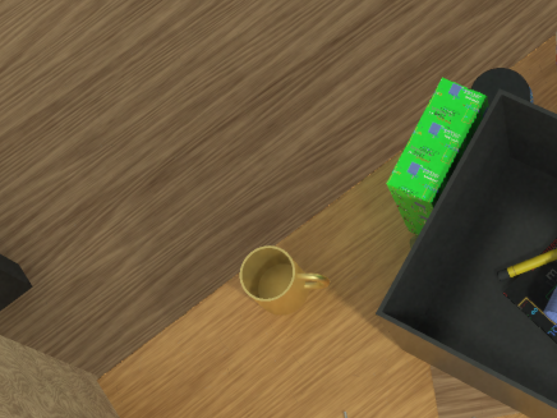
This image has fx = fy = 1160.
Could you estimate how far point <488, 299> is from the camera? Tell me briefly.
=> About 1.48 m.
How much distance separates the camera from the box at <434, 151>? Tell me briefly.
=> 1.34 m from the camera.
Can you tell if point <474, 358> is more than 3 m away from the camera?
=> No
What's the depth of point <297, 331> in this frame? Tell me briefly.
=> It's about 1.53 m away.
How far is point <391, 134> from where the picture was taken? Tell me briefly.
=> Roughly 2.46 m from the viewpoint.
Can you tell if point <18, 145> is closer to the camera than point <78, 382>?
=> No
